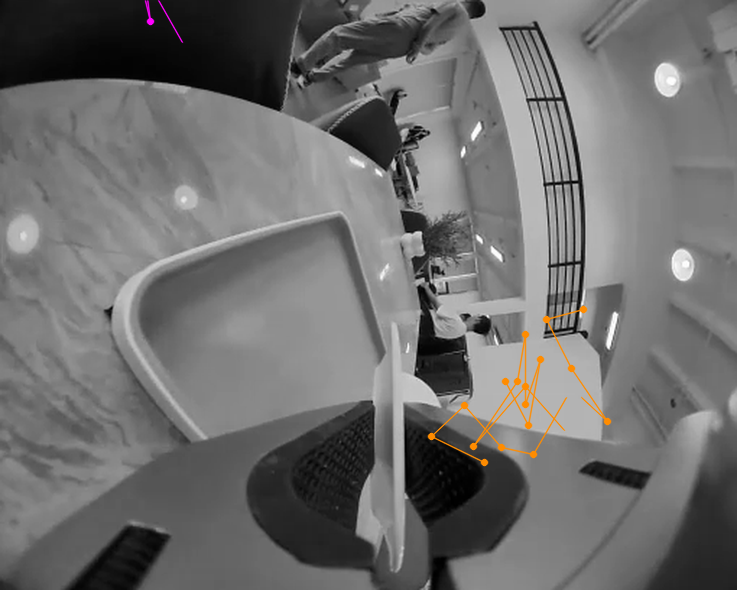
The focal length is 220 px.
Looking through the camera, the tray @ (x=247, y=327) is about 0.14 m away.
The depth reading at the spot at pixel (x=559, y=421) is 2.17 m.
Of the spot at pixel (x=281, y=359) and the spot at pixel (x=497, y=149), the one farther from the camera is the spot at pixel (x=497, y=149).
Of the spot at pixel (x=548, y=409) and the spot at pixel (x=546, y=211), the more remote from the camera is the spot at pixel (x=546, y=211).
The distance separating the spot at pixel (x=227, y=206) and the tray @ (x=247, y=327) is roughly 0.09 m.
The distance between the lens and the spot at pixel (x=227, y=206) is 0.14 m.
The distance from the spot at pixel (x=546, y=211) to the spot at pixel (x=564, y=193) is 0.46 m.
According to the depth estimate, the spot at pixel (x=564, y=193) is 2.65 m from the camera.
